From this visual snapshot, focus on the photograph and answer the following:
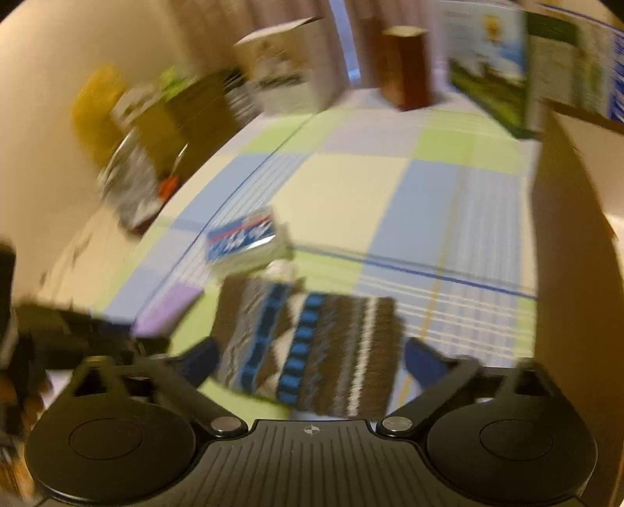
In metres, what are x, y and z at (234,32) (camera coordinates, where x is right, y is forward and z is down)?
(-0.410, 1.141, -1.276)

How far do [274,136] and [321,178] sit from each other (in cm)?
18.5

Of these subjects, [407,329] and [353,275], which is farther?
[353,275]

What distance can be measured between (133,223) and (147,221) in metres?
0.070

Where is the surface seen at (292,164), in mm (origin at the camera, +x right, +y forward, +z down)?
(-26, 398, -151)

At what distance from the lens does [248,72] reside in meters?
0.464

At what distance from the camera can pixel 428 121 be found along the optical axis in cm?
39.1

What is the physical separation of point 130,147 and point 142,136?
0.427 feet

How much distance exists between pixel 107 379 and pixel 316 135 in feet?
1.481

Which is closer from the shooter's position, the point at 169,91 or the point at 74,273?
the point at 74,273

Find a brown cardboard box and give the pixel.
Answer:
(573, 242)

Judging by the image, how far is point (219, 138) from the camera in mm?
1164

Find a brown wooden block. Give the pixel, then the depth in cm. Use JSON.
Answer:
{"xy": [405, 66], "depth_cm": 36.1}

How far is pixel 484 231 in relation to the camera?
0.794 feet

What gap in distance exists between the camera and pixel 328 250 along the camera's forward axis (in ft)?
0.913

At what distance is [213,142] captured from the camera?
1.126 meters

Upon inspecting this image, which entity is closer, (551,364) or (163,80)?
(551,364)

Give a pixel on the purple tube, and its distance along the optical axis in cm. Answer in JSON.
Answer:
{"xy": [168, 309], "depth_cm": 28.6}

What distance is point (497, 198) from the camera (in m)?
0.262

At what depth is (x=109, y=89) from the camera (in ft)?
3.109
